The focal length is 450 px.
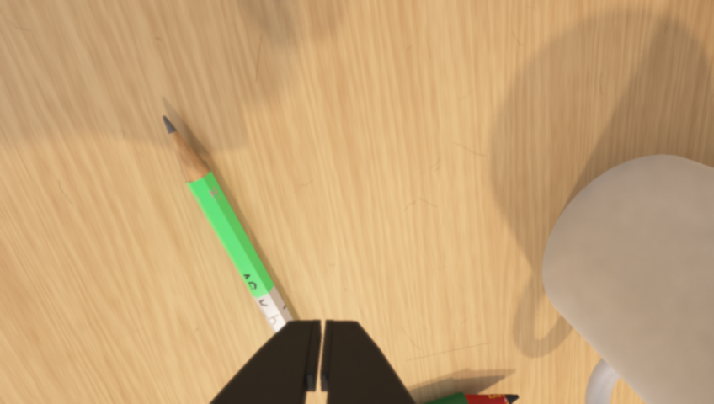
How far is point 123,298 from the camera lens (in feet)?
0.561

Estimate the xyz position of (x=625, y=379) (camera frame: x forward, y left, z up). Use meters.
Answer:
(0.164, -0.097, -0.064)

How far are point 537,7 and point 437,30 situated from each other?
3.6 centimetres

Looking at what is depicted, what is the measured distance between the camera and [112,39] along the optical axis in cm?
13.7

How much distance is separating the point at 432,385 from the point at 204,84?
167 mm

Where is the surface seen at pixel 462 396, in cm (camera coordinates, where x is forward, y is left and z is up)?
(21.1, -4.9, -9.1)

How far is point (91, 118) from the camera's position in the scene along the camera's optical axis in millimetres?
145

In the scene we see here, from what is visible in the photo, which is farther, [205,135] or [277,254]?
[277,254]

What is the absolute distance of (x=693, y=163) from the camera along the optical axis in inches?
7.01

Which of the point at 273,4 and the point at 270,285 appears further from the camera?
the point at 270,285

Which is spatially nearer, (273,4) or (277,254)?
(273,4)

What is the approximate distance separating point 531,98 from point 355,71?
0.067m

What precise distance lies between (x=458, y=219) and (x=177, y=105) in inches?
4.43

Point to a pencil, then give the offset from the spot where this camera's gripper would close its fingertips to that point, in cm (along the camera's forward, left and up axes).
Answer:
(229, 231), offset (4.4, 3.6, 2.1)

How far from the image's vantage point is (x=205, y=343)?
7.29 inches

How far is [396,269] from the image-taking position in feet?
0.615

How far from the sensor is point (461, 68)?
16.0cm

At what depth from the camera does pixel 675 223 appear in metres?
0.149
